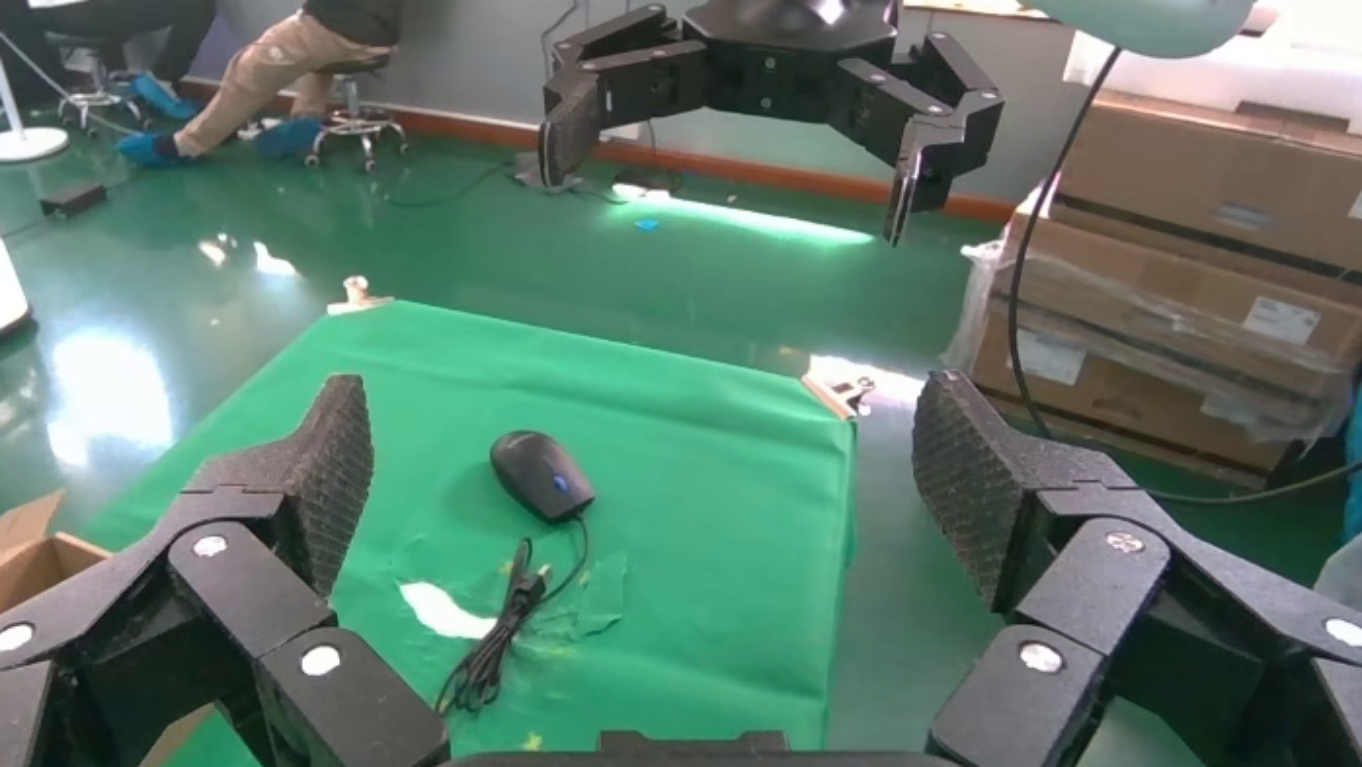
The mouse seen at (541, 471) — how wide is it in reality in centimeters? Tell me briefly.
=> Probably around 5.7 centimeters.
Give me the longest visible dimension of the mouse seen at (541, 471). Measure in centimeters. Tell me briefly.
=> Estimated 9.4 centimeters.
